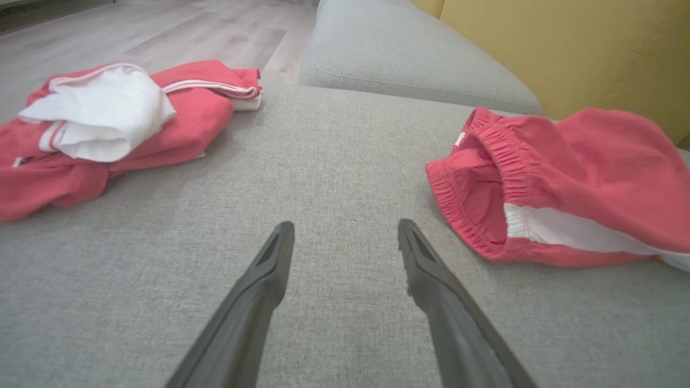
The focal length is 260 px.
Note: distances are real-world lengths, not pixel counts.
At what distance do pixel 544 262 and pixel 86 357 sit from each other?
0.836 feet

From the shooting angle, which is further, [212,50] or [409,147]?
[212,50]

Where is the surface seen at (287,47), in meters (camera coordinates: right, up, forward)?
(-0.374, 1.016, 1.685)

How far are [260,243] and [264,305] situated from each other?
0.308ft

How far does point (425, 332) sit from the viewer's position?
0.140 metres

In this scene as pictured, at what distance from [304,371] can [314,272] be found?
50 mm

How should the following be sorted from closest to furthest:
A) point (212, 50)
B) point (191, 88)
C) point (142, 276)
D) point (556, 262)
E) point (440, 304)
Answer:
point (440, 304), point (142, 276), point (556, 262), point (191, 88), point (212, 50)

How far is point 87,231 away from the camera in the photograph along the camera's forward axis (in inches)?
6.12

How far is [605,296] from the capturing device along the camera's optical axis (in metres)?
0.166

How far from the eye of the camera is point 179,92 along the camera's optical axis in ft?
0.693

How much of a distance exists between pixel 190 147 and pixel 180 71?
9.9 centimetres

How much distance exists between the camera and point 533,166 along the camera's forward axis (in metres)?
0.151

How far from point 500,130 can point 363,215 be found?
106mm

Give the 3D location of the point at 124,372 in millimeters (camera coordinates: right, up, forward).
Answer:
(-100, -76, 113)

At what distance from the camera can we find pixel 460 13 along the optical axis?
1.099m

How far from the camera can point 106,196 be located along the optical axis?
0.174 metres

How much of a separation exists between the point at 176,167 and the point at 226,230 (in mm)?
78

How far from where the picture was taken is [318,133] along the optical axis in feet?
0.840

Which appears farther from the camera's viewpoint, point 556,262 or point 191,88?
point 191,88

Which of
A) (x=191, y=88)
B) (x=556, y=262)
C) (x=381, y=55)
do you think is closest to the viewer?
(x=556, y=262)

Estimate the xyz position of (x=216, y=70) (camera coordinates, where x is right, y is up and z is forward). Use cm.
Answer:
(-12.5, 13.1, 25.3)

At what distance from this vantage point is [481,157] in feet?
0.571

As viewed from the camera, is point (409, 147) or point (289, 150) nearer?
point (289, 150)
